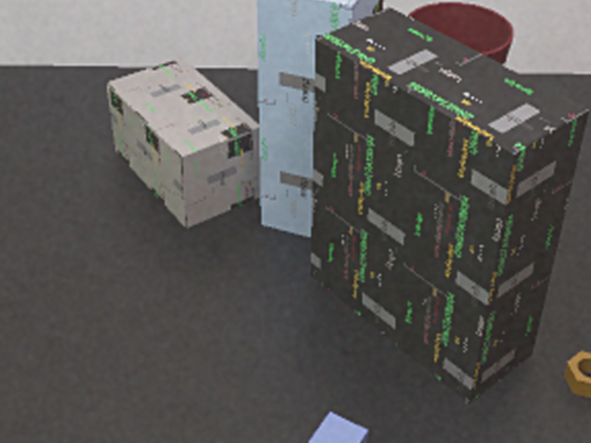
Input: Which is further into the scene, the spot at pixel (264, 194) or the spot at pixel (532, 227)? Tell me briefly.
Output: Looks like the spot at pixel (264, 194).
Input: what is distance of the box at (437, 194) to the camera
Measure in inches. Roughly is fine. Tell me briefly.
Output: Roughly 22 inches.
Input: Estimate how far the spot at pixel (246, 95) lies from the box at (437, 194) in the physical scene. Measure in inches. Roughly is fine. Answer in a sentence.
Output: It's about 15 inches.
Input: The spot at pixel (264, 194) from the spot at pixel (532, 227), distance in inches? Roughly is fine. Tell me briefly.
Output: roughly 10 inches
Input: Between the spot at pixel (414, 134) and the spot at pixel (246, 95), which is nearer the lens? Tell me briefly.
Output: Closer: the spot at pixel (414, 134)
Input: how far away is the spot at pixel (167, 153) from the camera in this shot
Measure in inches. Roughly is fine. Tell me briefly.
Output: Roughly 28 inches from the viewpoint.
